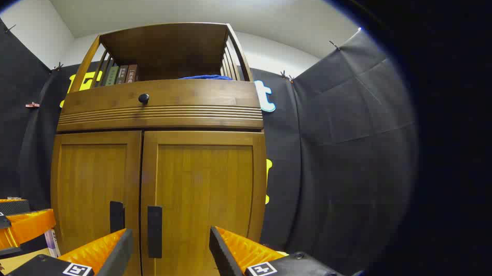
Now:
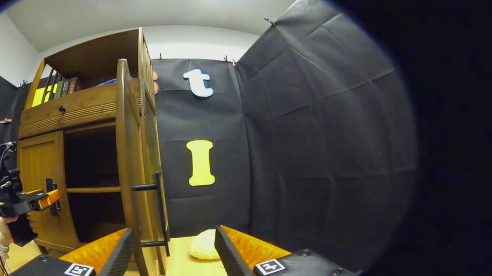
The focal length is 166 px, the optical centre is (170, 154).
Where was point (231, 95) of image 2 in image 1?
[289, 113]
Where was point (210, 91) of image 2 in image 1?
[272, 106]
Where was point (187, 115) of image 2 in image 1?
hidden
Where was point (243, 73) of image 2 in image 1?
[302, 92]
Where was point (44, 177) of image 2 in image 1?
[102, 191]
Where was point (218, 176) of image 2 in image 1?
[271, 196]
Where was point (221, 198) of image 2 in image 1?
[267, 218]
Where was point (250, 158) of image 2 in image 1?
[301, 180]
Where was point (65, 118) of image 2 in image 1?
[147, 113]
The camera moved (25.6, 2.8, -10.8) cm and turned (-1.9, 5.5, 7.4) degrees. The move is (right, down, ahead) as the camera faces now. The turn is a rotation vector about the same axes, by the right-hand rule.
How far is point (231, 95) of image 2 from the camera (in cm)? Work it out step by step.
In image 1: (289, 113)
Lens distortion: too large to triangulate
Estimated depth: about 111.0 cm
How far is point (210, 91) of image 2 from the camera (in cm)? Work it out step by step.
In image 1: (272, 106)
Lens distortion: too large to triangulate
Estimated depth: about 109.0 cm
